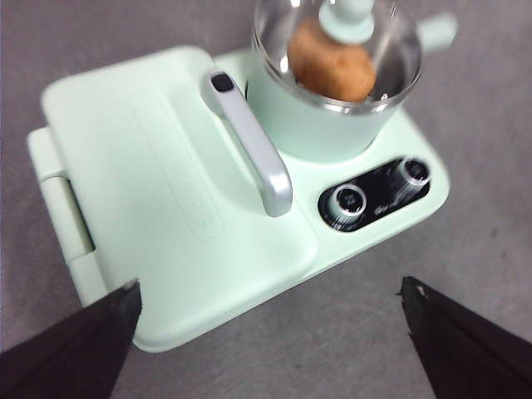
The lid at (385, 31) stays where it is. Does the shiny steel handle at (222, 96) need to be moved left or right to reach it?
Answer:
right
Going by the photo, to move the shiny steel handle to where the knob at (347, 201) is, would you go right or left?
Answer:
right
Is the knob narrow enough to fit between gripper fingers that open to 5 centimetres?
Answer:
yep
